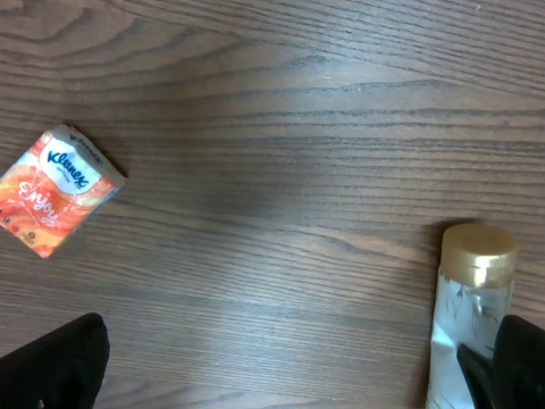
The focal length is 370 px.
What's the actual width across the orange packet?
Answer:
0.053 m
The orange packet length?
Answer:
0.078 m
